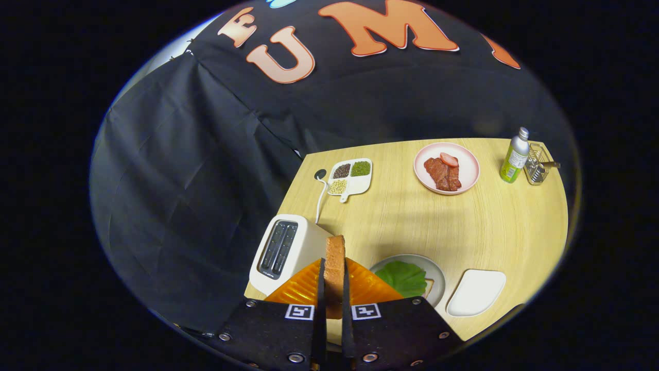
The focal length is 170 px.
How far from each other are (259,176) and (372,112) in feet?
2.355

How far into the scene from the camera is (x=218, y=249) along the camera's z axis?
0.705 m

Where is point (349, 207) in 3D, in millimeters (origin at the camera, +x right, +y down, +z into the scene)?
(43, 53, 489)

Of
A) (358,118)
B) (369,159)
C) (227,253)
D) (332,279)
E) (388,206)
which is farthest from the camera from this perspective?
(227,253)

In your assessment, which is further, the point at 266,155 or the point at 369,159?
the point at 266,155

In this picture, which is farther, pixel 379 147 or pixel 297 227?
pixel 379 147

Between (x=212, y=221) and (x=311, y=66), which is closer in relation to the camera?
(x=311, y=66)

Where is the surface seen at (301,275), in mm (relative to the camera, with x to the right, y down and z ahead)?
(-24, 69, 107)

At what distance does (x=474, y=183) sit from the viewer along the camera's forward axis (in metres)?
0.316

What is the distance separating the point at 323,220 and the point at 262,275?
0.266 m

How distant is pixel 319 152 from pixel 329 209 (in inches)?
14.81

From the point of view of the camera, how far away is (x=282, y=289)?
0.085 meters

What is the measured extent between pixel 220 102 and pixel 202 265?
3.278 feet

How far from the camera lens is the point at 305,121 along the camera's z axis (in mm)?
758

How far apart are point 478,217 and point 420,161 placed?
0.842 ft

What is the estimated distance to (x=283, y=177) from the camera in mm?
1014

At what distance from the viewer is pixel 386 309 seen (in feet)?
0.200

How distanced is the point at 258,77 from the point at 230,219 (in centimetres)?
84.7

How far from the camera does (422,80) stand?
36.3 cm

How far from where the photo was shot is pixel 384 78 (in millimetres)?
418

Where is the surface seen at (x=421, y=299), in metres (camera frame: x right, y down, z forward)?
(0.047, 0.066, 0.063)

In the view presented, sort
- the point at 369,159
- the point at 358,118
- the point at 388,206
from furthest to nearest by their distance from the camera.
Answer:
1. the point at 358,118
2. the point at 369,159
3. the point at 388,206

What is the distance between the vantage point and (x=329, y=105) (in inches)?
24.28
